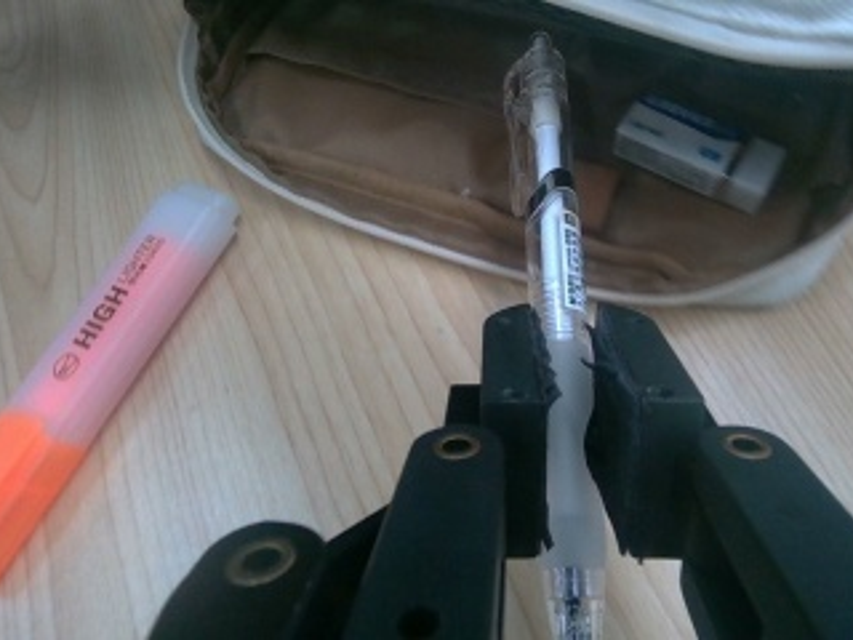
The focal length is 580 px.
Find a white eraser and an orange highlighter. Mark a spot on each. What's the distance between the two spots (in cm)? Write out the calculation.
White eraser: at (697, 150), depth ≈ 15.4 cm
Orange highlighter: at (86, 382), depth ≈ 15.4 cm
Difference in the image plane ≈ 17.5 cm
Depth difference = 15.4 - 15.4 = 0.0 cm
Distance = √(difference in the image plane² + depth difference²) = √(17.5² + 0.0²) = 17.5 cm
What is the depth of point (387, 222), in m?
0.176
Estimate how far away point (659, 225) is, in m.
0.160
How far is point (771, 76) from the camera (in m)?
0.167
